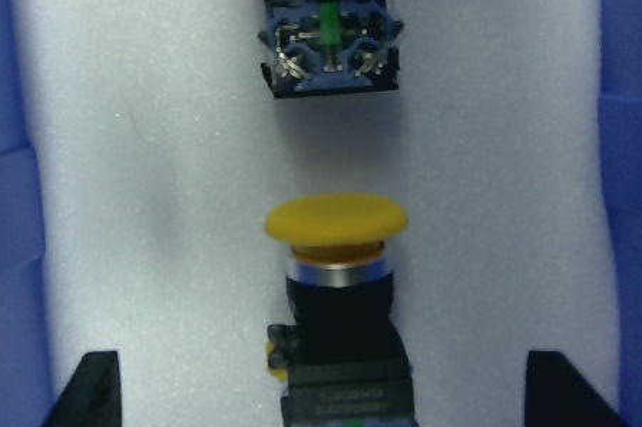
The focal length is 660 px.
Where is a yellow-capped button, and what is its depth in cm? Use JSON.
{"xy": [348, 219], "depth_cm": 17.6}
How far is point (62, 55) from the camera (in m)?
0.20
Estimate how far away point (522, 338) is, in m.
0.20
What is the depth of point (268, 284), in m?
0.20
